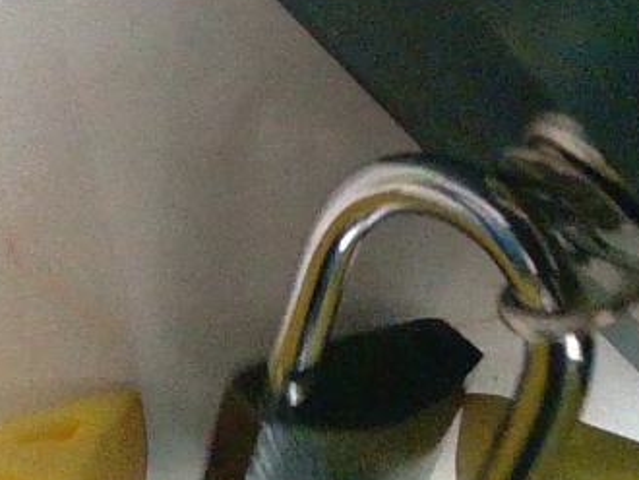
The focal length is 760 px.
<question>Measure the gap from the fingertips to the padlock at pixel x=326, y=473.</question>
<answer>About 1.6 cm</answer>
